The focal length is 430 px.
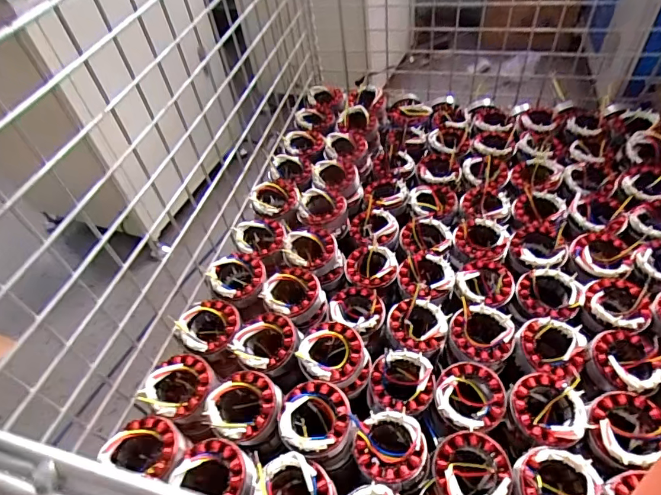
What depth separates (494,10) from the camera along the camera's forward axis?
85.1 centimetres

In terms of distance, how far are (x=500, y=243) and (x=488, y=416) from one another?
28.7cm

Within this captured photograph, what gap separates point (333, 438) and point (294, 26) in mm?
834

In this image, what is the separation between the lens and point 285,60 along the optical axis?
0.910m

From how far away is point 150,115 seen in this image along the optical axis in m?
0.513

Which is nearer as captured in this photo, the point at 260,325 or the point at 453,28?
the point at 260,325

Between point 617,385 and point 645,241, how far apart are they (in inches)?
10.02

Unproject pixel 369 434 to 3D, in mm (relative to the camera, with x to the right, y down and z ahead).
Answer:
(50, 240, 555)

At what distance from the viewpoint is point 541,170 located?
833 mm

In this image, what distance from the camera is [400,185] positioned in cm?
82.0

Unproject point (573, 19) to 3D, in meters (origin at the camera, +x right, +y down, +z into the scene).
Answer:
(0.469, -0.440, 0.835)

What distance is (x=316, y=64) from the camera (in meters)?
1.040

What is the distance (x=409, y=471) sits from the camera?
50.8cm

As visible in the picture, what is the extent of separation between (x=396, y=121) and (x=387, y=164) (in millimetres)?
158

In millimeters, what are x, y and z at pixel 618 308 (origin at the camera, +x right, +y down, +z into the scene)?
(434, 92, 653)

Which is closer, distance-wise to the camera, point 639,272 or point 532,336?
point 532,336

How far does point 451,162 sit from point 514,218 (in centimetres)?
17.1

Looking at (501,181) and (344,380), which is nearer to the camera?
(344,380)

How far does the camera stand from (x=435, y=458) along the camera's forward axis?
52.4cm

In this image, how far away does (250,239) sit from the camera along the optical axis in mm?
758

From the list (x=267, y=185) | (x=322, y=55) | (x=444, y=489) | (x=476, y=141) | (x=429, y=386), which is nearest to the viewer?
(x=444, y=489)

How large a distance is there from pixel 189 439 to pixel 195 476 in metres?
0.065

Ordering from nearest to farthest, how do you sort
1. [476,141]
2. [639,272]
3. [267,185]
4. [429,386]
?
[429,386] < [639,272] < [267,185] < [476,141]
